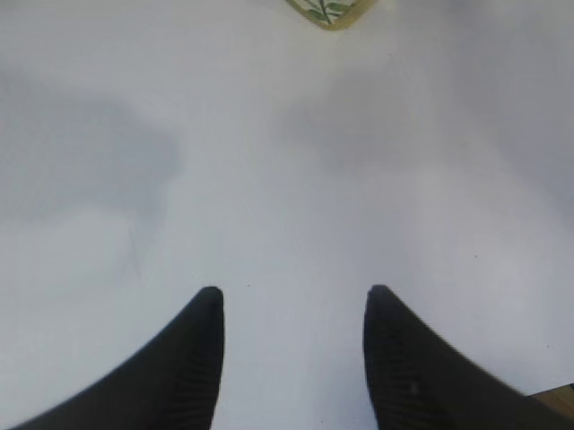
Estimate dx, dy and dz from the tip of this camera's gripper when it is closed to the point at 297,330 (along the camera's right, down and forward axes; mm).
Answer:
(4, 45, 142)

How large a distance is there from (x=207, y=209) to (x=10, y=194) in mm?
97

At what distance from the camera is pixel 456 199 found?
0.28 meters

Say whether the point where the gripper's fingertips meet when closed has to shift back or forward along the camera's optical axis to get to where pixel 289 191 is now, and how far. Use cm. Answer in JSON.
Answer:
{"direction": "forward", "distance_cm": 13.6}

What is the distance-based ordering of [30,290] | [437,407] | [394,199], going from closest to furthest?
1. [437,407]
2. [30,290]
3. [394,199]

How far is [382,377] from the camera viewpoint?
102 mm

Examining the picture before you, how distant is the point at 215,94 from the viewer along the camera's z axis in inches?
9.57

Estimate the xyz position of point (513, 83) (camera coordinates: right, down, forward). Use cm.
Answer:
(14.6, -7.5, 28.7)

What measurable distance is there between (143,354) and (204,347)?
15mm

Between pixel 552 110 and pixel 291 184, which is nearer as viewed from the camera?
pixel 291 184

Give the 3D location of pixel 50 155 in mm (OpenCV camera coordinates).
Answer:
(-120, -23, 226)

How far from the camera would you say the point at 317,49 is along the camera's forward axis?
25.5 centimetres

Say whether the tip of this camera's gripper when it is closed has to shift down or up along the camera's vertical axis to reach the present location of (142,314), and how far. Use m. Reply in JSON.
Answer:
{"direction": "down", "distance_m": 0.030}

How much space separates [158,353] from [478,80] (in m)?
0.27

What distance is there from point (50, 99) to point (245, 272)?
136 mm

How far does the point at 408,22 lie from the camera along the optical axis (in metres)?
0.27

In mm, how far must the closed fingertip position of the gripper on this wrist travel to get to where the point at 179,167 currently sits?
144

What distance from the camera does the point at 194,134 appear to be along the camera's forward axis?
24.2 cm

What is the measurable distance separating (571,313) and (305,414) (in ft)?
0.65

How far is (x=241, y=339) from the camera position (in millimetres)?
255

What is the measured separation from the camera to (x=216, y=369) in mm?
108

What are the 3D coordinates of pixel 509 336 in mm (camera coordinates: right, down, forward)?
(149, 91, 299)

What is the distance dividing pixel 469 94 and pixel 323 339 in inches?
6.98

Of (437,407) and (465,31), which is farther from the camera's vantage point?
(465,31)

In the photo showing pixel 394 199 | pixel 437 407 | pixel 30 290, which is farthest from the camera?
pixel 394 199

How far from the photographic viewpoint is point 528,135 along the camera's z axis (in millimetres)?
292

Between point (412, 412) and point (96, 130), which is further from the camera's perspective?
point (96, 130)
